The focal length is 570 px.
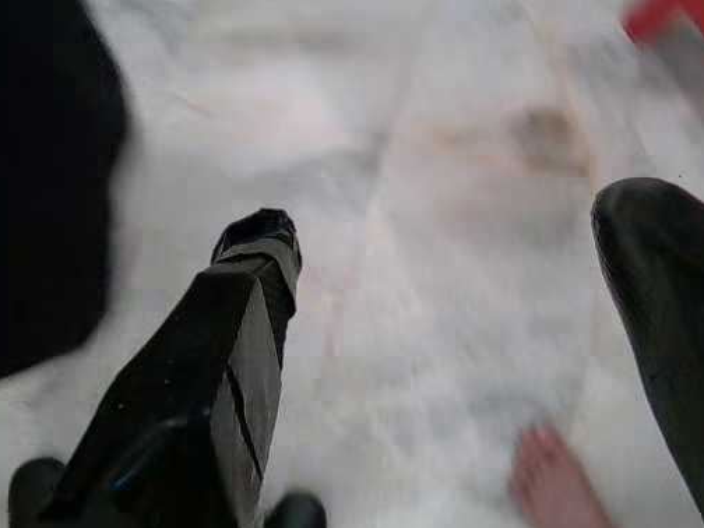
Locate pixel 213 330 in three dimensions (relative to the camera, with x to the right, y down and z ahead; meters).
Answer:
(-0.016, 0.008, 0.066)

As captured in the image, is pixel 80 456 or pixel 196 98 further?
pixel 196 98

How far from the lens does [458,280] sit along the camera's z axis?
71.5cm

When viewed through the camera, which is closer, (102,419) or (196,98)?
(102,419)

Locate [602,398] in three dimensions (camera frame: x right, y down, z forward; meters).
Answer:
(0.310, 0.166, 0.695)

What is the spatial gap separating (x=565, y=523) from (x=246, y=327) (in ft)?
2.238

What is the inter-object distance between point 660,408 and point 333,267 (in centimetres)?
63.3

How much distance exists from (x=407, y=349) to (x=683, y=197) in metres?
0.617

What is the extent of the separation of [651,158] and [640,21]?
0.193 m

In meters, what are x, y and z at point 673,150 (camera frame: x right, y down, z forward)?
(0.458, -0.162, 0.779)

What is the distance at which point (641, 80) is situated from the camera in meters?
0.784

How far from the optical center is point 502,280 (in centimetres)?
71.8

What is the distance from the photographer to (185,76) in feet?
2.484

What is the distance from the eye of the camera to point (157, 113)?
0.746 m

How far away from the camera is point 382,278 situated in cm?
71.1

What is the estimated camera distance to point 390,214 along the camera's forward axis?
728mm

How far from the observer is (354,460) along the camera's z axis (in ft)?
2.204

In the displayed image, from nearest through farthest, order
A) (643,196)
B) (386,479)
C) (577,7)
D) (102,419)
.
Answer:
(102,419)
(643,196)
(386,479)
(577,7)

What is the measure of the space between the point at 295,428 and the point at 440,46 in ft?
1.788

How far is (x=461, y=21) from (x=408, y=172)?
24.2 centimetres

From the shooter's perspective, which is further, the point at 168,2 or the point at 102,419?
the point at 168,2

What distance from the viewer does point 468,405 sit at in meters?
0.690

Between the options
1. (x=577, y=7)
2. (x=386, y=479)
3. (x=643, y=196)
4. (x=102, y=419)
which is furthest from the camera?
(x=577, y=7)
